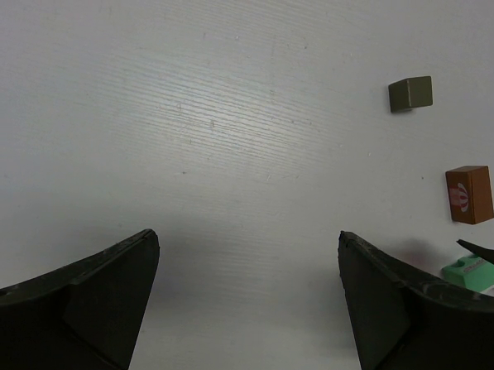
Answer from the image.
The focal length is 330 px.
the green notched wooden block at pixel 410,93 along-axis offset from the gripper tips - 20.3 centimeters
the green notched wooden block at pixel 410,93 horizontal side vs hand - Right
